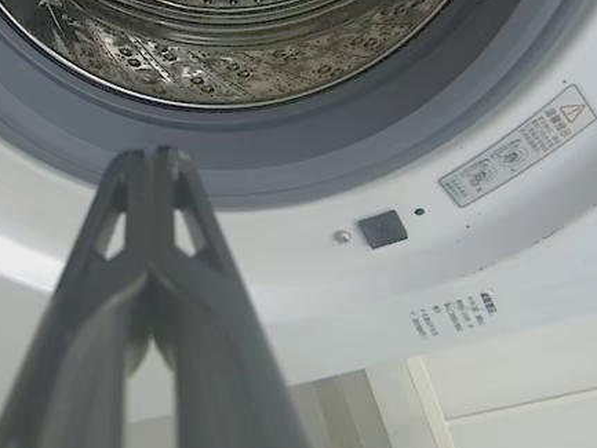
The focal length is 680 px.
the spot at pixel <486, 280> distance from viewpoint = 40.6 cm.
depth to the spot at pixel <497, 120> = 35.6 cm.
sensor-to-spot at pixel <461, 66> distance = 34.6 cm.
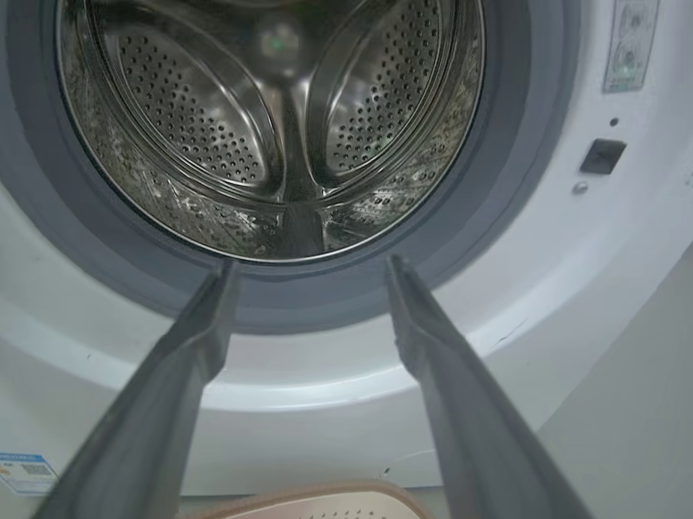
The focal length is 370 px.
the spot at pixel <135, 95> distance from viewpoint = 53.9 cm.
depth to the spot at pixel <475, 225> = 26.5 cm.
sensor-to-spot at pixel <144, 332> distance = 29.1 cm.
